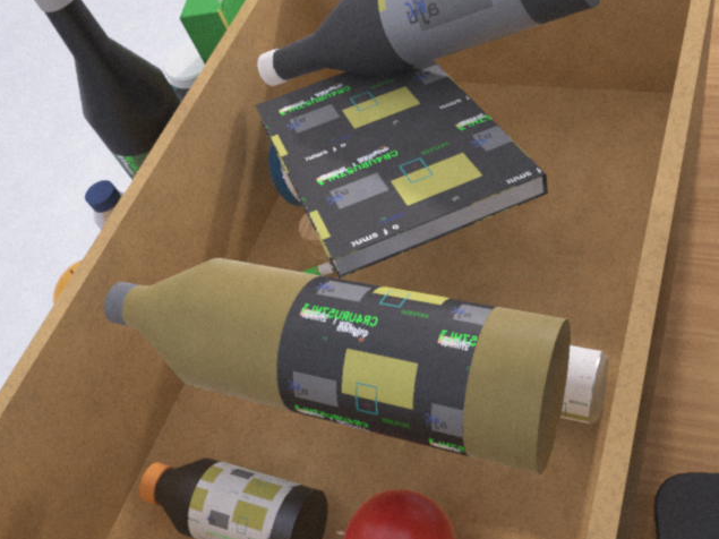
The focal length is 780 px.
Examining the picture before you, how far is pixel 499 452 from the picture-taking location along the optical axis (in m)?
0.42

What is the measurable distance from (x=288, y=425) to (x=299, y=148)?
227 millimetres

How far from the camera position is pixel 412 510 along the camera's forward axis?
1.661 ft

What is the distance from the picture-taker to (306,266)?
0.74 m

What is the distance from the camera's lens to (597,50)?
28.48 inches

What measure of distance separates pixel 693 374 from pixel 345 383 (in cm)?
29.4

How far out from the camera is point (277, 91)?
76.6 centimetres

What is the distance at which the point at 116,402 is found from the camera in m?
0.62

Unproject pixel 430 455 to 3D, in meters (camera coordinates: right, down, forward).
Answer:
(0.055, 0.143, 0.599)

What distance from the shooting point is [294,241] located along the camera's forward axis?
75.8cm

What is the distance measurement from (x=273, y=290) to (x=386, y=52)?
9.46 inches

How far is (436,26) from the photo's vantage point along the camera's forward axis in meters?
0.58

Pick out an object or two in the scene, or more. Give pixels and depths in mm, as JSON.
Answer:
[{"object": "bottle", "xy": [454, 0], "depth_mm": 560}, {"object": "book", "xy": [394, 161], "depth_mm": 569}]

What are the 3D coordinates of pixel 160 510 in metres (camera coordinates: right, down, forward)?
(-0.161, 0.194, 0.636)

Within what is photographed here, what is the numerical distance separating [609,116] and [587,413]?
32.5 cm

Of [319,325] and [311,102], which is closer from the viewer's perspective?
[319,325]
